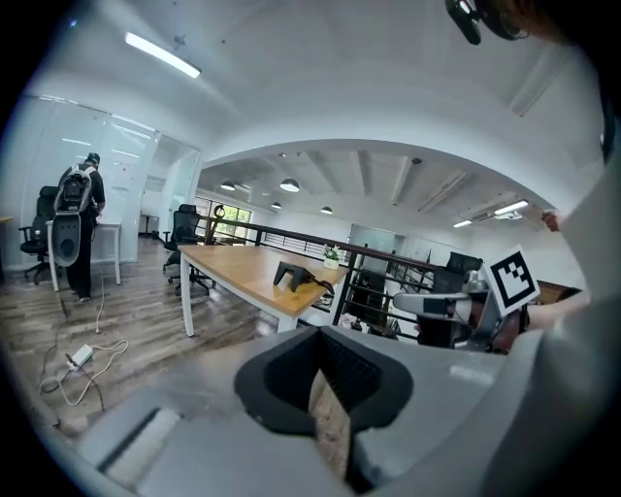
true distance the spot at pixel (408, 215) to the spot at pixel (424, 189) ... 4 ft
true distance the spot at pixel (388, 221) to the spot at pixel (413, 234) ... 4 ft
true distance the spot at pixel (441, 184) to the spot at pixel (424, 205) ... 4 ft
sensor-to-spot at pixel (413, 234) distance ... 16 ft
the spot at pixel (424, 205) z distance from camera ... 15 ft
